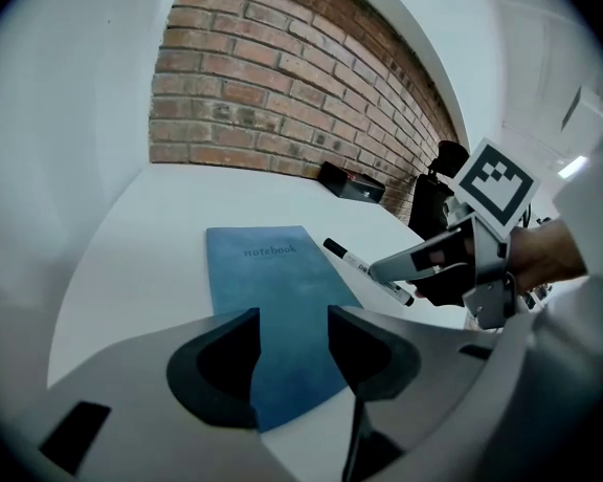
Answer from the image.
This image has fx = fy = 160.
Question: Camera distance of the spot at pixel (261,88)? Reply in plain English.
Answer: The spot at pixel (261,88) has a depth from the camera of 30.1cm.

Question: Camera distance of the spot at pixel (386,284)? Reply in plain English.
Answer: The spot at pixel (386,284) has a depth from the camera of 18.0cm.

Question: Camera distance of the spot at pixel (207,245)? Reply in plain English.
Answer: The spot at pixel (207,245) has a depth from the camera of 17.0cm.

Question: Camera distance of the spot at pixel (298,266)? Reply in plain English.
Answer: The spot at pixel (298,266) has a depth from the camera of 19.3cm.

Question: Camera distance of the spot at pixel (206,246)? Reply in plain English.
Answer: The spot at pixel (206,246) has a depth from the camera of 17.4cm.

